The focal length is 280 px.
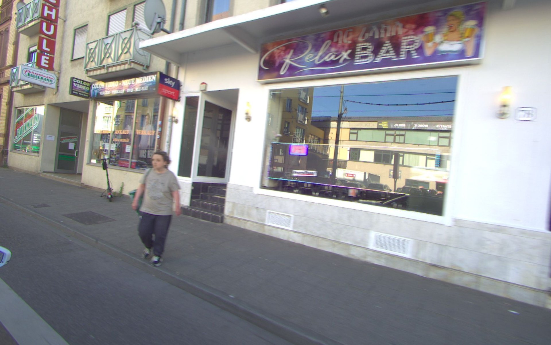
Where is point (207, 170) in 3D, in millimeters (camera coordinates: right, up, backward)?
(-1919, 246, -7896)

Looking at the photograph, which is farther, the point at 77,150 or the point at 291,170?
the point at 77,150

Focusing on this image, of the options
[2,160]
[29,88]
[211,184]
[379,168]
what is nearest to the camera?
[379,168]

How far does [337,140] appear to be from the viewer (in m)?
10.7

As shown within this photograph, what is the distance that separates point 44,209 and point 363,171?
7.72 m

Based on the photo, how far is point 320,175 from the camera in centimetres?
539

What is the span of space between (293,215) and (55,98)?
503 inches

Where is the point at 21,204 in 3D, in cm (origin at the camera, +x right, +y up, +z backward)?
(-652, -59, -724)

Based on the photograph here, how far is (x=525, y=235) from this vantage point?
3.78 meters

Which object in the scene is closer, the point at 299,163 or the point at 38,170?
the point at 299,163

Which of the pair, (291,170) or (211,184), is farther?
(211,184)

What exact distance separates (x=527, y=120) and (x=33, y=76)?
1573 cm

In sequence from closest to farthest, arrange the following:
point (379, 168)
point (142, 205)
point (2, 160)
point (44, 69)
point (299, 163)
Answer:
point (142, 205)
point (379, 168)
point (299, 163)
point (44, 69)
point (2, 160)

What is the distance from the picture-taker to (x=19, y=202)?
7.50m

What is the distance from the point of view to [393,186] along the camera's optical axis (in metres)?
4.73

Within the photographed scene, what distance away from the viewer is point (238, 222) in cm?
634

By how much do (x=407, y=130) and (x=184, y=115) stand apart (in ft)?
24.2

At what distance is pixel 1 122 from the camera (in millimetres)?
15947

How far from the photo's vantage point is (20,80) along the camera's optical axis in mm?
11252

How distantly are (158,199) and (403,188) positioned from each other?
3.80 m

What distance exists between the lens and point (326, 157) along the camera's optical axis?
546 centimetres

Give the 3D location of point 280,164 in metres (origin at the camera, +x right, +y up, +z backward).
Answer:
(0.08, 0.33, -6.00)

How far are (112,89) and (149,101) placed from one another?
1.32 metres
